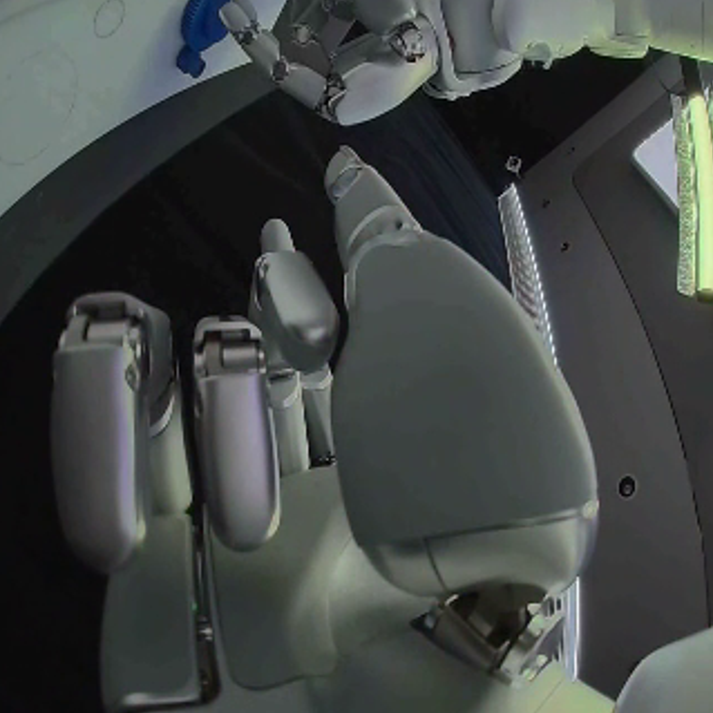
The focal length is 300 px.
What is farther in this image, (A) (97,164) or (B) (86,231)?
(B) (86,231)

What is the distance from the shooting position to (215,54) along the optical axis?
0.23 metres

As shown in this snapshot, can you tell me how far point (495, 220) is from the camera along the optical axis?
252.1 cm

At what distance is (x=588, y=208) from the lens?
6.175 feet

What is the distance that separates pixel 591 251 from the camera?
1.80 meters

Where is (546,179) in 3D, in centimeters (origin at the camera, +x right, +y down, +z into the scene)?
(184.9, -128.4, 232.3)

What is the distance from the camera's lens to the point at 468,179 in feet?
7.17

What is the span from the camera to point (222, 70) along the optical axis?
261 mm

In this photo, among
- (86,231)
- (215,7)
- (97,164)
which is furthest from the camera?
(86,231)

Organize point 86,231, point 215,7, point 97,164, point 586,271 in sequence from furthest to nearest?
point 586,271 > point 86,231 > point 97,164 > point 215,7

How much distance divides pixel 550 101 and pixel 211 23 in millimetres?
3230

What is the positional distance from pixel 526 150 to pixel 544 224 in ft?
2.62

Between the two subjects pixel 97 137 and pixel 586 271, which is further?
pixel 586 271

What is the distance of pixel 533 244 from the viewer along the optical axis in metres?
2.26

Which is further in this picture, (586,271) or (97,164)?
(586,271)

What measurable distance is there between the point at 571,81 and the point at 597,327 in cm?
194.6

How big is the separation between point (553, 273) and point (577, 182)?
31.76 inches

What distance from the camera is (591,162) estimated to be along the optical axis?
194.7 centimetres

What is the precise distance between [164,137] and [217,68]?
3.58 inches

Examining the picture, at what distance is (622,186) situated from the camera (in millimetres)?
1664

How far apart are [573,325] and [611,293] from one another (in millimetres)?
327

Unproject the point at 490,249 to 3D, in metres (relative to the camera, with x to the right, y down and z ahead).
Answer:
(1.053, -0.642, 2.139)

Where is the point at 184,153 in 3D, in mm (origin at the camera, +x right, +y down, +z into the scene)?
(-237, -212, 326)
